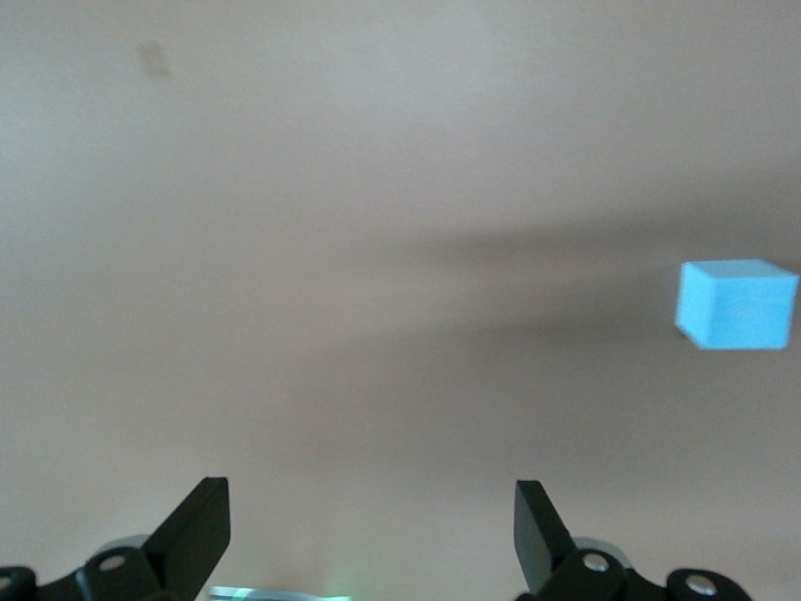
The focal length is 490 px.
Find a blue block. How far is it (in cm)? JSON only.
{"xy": [735, 303], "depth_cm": 38.5}
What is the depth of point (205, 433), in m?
0.577
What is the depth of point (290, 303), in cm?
50.1
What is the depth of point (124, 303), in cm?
53.2
